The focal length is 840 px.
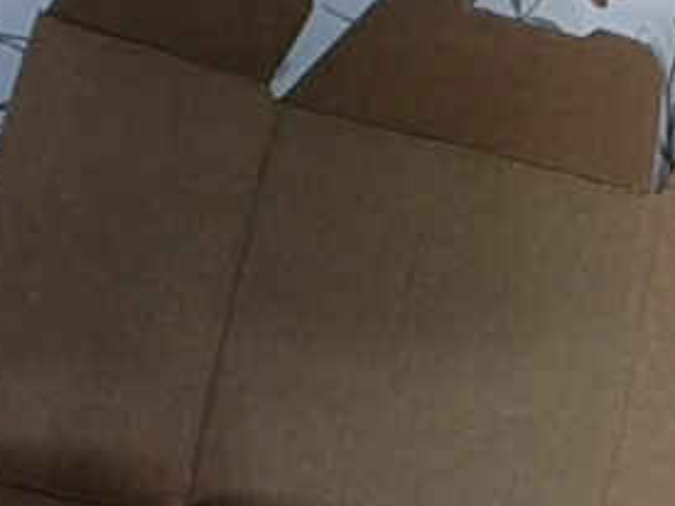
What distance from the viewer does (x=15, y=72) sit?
0.633 feet

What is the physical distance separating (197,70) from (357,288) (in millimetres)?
64

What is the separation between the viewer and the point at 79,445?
180 millimetres

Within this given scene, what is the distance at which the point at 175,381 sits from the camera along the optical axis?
7.41 inches

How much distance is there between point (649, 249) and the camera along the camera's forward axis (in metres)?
0.208

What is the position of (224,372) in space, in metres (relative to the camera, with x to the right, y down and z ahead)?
(-0.026, 0.028, 0.191)

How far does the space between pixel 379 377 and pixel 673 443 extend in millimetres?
82

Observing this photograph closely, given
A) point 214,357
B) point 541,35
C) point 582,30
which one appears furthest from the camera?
point 582,30

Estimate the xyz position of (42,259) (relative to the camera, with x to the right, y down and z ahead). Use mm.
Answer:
(-65, 2, 178)

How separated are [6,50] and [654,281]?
0.176m

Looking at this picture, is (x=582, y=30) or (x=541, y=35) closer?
(x=541, y=35)

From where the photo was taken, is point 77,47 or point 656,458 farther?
point 656,458

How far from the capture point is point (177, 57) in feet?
0.620

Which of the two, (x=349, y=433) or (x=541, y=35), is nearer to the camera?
(x=541, y=35)

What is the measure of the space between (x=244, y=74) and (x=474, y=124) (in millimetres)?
56

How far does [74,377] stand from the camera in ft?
0.590

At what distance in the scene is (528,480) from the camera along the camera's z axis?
7.82 inches

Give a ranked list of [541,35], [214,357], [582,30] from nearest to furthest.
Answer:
[541,35] → [214,357] → [582,30]

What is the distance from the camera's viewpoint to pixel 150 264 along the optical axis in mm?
187

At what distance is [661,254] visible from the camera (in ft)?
0.683

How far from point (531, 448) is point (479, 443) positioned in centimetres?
1.4

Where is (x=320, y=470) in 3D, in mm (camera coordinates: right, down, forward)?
(-4, 51, 192)

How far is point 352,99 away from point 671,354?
0.348ft
